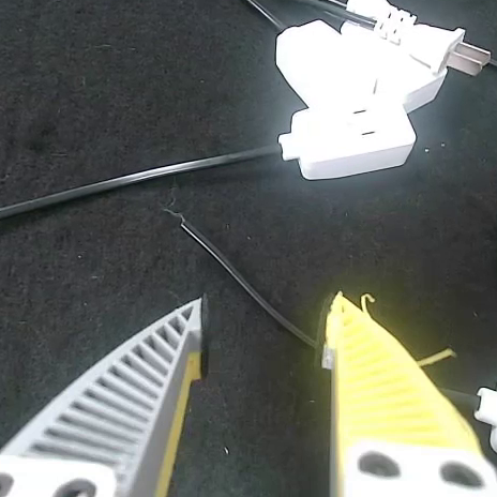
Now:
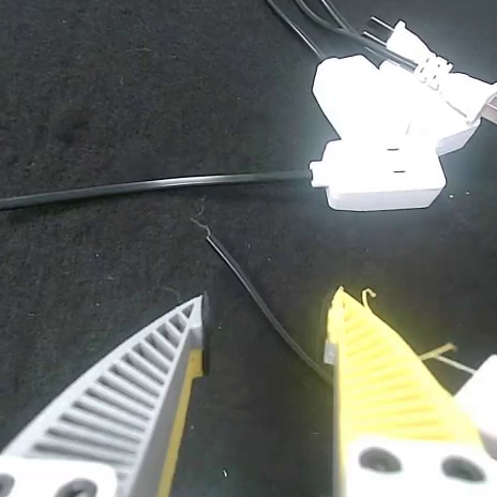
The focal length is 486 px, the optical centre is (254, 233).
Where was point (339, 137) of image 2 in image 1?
[306, 106]
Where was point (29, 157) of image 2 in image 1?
[2, 170]
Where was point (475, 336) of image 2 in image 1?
[462, 289]
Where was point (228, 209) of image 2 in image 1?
[203, 194]
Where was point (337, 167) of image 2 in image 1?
[306, 137]
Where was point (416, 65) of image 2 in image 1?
[375, 22]
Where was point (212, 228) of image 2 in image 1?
[187, 215]
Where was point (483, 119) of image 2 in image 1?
[449, 68]
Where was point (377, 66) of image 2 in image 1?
[337, 29]
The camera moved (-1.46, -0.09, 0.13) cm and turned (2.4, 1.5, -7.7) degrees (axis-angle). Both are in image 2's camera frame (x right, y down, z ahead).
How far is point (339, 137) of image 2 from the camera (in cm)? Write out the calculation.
Match in image 1: (306, 106)
Lens distortion: small
With the camera's turn undone = (306, 106) rotated by (-2.4, -1.5, 7.7) degrees = (308, 135)
Parallax in x = 308 - 339 = -31 px
Pixels from centre = 308 - 254 = 54 px
Depth = (focal length * move right - pixels from centre * move ahead) / parallax = (486 * (-1.46) - 54 * 0.13) / (-31) = (-709.56 - 7.02) / (-31) = -716.58 / (-31) = 23.1 cm
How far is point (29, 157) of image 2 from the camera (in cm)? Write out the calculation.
Match in image 1: (2, 170)
Lens distortion: small
With the camera's turn undone = (2, 170) rotated by (-2.4, -1.5, 7.7) degrees = (-3, 156)
Parallax in x = -3 - 29 = -32 px
Pixels from centre = -3 - 254 = -257 px
Depth = (focal length * move right - pixels from centre * move ahead) / parallax = (486 * (-1.46) - (-257) * 0.13) / (-32) = (-709.56 - (-33.41)) / (-32) = -676.15 / (-32) = 21.1 cm
